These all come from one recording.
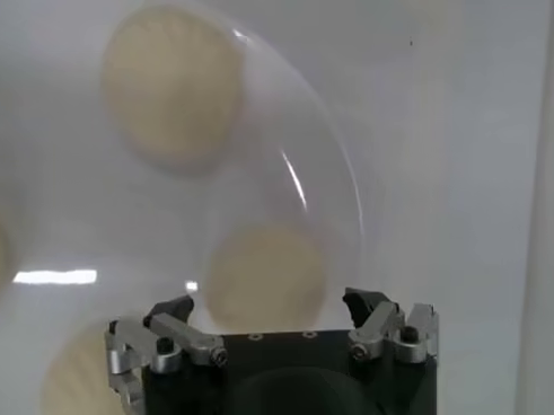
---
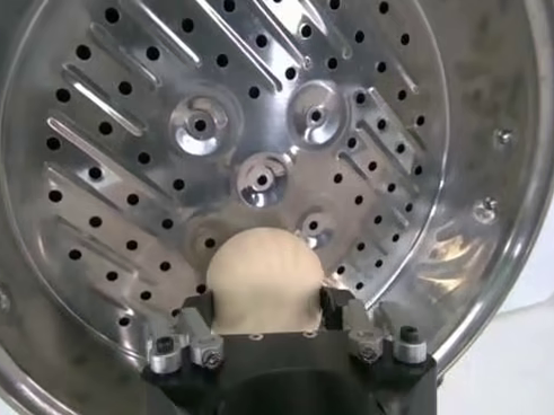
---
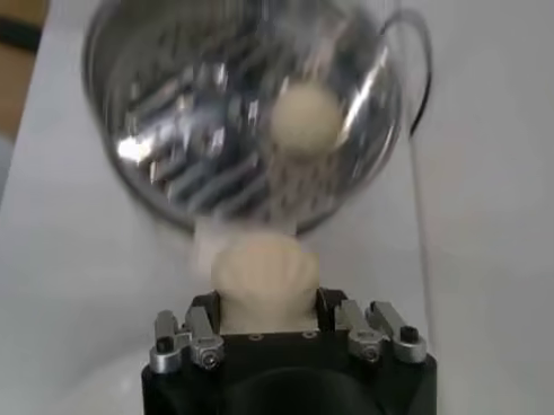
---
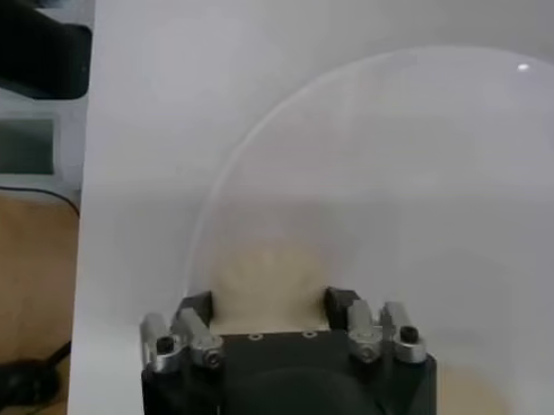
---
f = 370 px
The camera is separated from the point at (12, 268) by 99.6 centimetres.
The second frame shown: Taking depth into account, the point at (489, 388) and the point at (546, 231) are 24.8 centimetres apart.
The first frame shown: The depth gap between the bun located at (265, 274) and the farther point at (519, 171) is 10.0 centimetres.
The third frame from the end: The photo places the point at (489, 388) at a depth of 47.8 centimetres.
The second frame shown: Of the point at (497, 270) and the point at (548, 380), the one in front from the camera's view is the point at (497, 270).
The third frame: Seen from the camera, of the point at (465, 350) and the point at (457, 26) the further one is the point at (457, 26).
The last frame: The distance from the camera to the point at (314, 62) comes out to 26.4 centimetres.
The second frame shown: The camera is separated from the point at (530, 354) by 53.1 centimetres.
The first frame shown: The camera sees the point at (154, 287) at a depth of 23.2 centimetres.
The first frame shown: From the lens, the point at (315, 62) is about 28.1 centimetres away.
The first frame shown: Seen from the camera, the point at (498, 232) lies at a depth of 35.1 centimetres.
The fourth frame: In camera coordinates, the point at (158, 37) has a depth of 26.4 centimetres.
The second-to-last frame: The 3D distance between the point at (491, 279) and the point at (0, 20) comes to 165.2 centimetres.
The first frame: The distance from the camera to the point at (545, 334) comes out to 35.3 centimetres.
